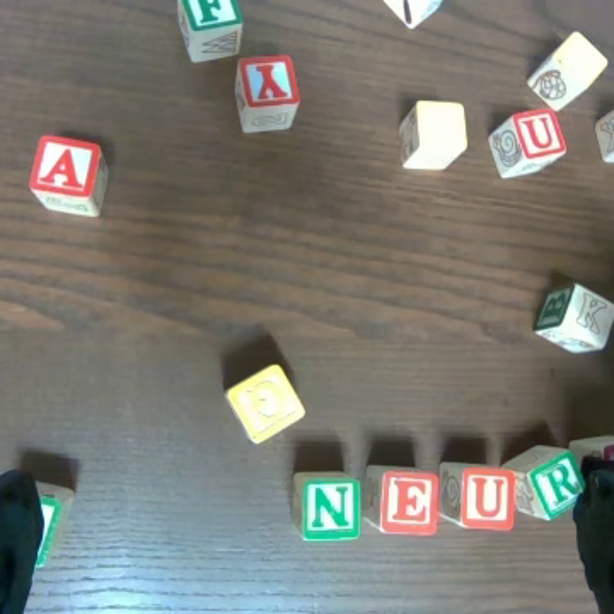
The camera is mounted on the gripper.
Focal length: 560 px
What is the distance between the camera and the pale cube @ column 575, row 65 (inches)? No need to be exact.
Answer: Estimated at 14 in.
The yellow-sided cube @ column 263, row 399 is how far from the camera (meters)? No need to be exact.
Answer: 0.28 m, roughly.
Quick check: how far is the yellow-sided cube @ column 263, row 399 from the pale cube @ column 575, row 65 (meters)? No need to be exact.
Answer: 0.29 m or so.
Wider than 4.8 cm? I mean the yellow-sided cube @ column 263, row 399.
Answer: no
